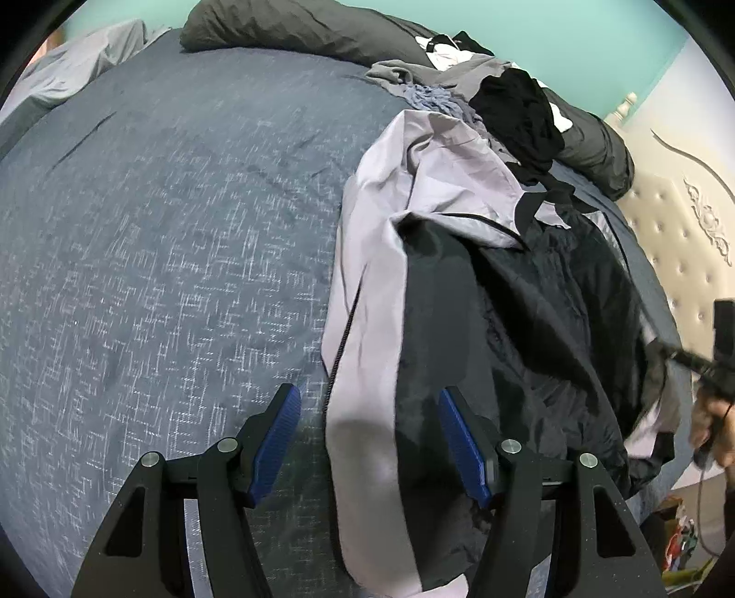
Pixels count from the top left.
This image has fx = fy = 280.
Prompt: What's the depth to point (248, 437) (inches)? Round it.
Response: 3 in, roughly.

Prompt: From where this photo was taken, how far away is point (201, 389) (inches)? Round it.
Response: Estimated at 6 in.

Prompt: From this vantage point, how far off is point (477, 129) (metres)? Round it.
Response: I'd estimate 0.49 m.

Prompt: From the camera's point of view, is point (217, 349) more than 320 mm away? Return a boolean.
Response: False

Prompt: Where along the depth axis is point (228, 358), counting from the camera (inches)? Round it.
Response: The camera is 7 in from point (228, 358).

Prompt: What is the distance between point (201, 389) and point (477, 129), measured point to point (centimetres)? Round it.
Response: 66 cm

